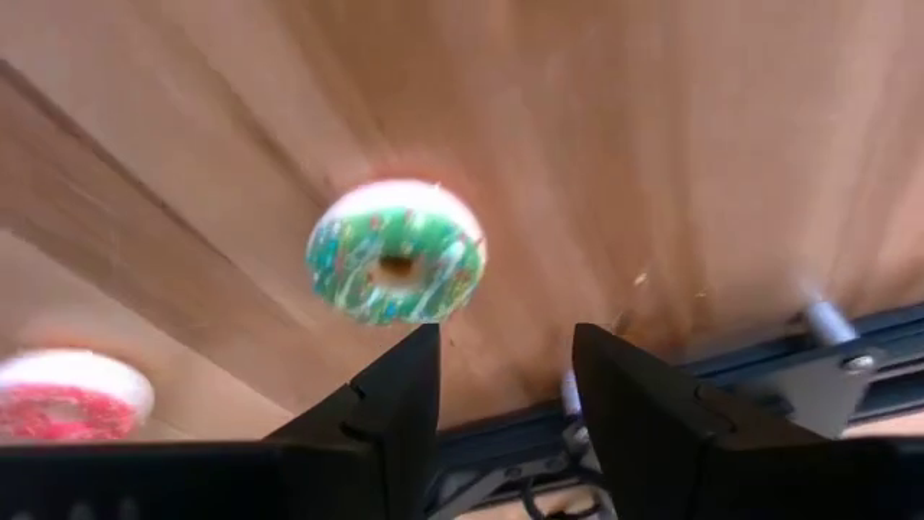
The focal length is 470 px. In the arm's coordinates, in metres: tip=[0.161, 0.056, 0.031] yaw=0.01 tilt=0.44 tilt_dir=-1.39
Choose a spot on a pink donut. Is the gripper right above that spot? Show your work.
Pink donut: at (72, 393)
Going straight down, the gripper lands at: (494, 214)
Error right in the picture ≈ -0.153 m
Error up in the picture ≈ -0.062 m
Picture right, in the arm's axes = (cos(yaw), sin(yaw)) = (cos(0.01), sin(0.01)) = (1.000, 0.010)
Picture up, in the arm's axes = (-sin(yaw), cos(yaw)) = (-0.010, 1.000)
Move = error right × picture right + error up × picture up = -0.153 × (1.000, 0.010) + (-0.062) × (-0.010, 1.000) = (-0.152, -0.064) m
New position = tip + move = (0.161, 0.056) + (-0.152, -0.064) = (0.009, -0.008) m
Distance to move = √((-0.152)² + (-0.064)²) = 0.165 m
Lined up (within 0.02 m)? 0.165 ≥ 0.02, so no
